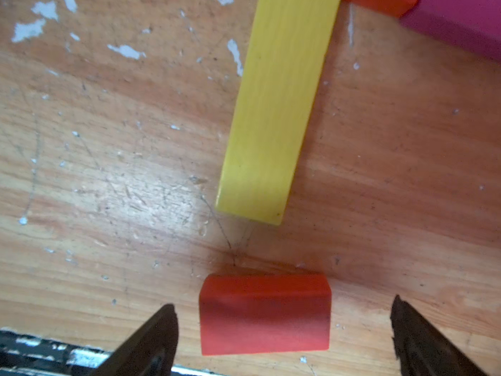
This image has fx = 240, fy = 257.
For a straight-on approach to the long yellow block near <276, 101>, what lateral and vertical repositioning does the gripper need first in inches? 0.2 inches to the left and 2.8 inches up.
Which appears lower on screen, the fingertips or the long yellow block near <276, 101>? The fingertips.
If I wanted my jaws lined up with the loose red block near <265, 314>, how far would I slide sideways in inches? 0.4 inches to the left.
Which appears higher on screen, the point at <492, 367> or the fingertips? The fingertips.
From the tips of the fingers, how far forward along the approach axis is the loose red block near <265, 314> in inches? 0.4 inches.
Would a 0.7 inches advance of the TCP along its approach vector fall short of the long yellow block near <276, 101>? Yep.
